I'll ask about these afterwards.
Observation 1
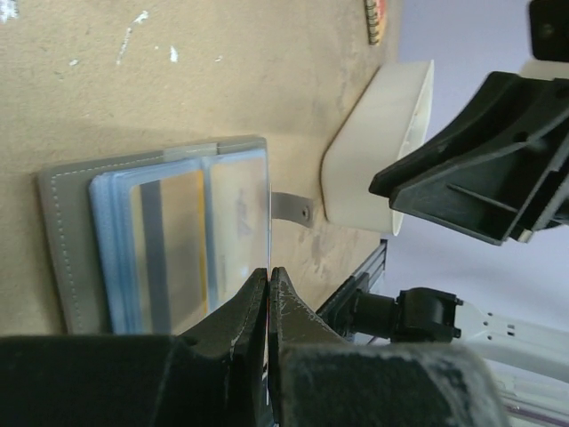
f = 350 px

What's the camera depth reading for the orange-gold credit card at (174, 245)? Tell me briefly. Close to 0.16 meters.
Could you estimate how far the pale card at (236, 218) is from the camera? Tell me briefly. Somewhere near 0.22 meters.
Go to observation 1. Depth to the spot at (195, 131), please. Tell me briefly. The camera is 0.19 meters from the spot at (195, 131).
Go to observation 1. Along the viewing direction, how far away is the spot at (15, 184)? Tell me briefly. Roughly 0.11 meters from the viewpoint.
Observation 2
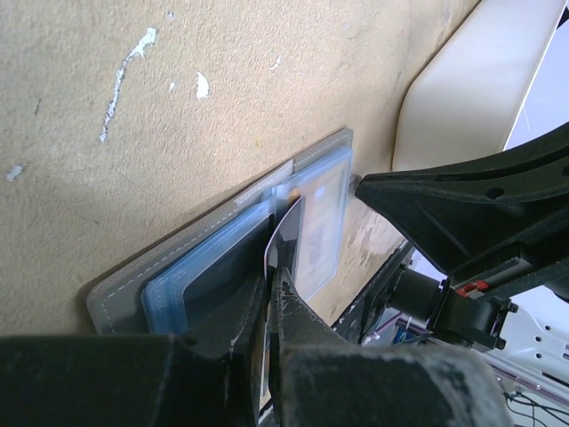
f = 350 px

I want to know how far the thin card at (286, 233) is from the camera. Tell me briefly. It's about 0.16 meters away.
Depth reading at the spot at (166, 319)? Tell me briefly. It's 0.11 meters away.
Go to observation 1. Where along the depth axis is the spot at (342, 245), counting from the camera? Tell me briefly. Approximately 0.49 meters.
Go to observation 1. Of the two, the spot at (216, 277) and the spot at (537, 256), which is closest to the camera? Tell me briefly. Closer: the spot at (216, 277)
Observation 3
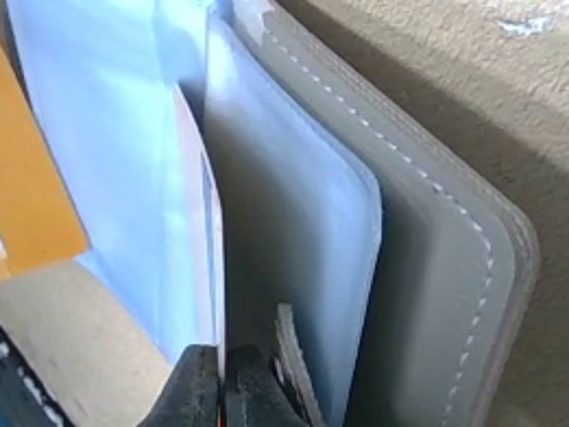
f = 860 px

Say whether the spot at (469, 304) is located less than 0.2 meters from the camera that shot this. yes
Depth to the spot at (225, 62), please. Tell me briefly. 0.14 meters, roughly.
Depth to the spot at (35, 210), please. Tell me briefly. I'd estimate 0.21 meters.
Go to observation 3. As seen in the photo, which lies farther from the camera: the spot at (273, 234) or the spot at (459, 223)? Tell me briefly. I'd go with the spot at (273, 234).
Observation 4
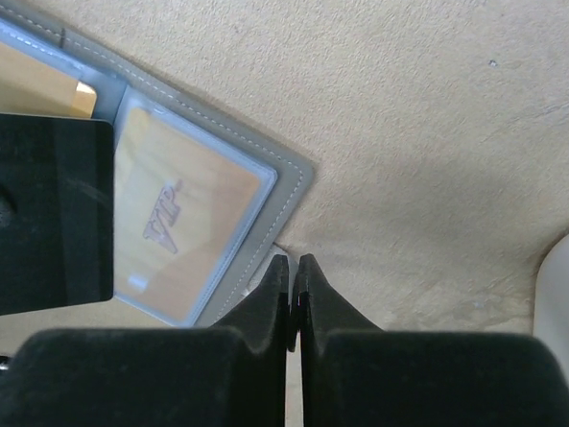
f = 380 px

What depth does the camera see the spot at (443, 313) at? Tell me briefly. 0.18 meters from the camera.
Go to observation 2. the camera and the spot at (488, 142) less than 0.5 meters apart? yes
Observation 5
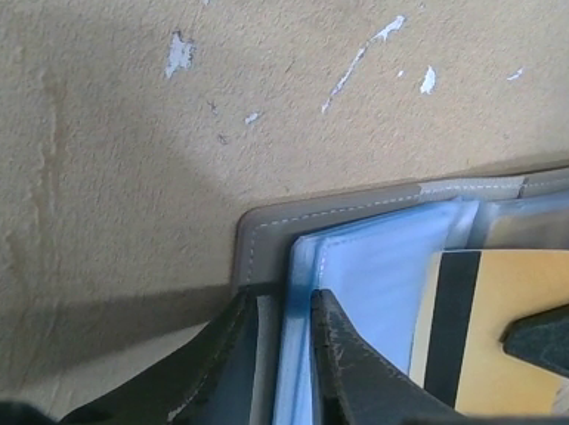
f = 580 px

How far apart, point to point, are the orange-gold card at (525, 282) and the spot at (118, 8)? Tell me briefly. It comes to 0.15 meters.
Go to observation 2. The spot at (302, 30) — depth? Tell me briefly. It's 0.13 meters away.
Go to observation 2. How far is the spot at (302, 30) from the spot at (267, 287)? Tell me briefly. It comes to 0.10 meters.
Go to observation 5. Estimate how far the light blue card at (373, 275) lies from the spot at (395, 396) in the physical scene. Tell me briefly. Straight line: 0.09 meters.
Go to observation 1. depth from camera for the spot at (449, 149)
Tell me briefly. 0.22 meters, roughly.
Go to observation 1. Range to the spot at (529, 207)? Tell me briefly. I'd estimate 0.22 meters.
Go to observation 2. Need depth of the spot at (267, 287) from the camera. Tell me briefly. It's 0.13 meters away.
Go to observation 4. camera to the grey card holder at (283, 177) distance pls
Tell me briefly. 0.15 meters, roughly.
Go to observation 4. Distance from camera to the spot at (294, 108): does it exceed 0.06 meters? yes
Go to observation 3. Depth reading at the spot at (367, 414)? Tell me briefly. Estimated at 0.14 meters.
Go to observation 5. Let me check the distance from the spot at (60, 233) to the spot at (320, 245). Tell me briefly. They're about 0.06 meters apart.
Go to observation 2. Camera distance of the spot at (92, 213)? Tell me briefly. Close to 0.09 meters.
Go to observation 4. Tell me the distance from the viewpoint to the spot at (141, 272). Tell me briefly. 0.17 meters from the camera.
